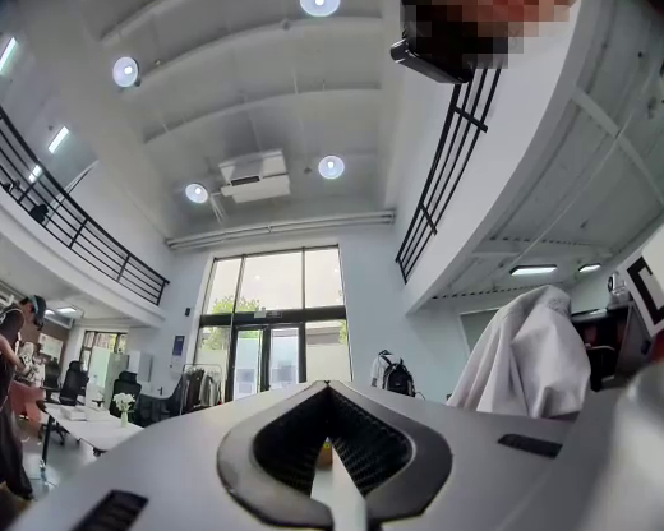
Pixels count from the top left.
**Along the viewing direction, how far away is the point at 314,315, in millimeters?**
about 4174 millimeters

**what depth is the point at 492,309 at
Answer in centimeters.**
about 386 centimeters

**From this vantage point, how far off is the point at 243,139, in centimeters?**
about 405 centimeters

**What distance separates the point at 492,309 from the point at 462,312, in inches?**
about 35 inches

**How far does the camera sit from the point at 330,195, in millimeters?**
about 5645 millimeters

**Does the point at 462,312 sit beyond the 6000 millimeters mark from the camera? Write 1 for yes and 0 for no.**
0

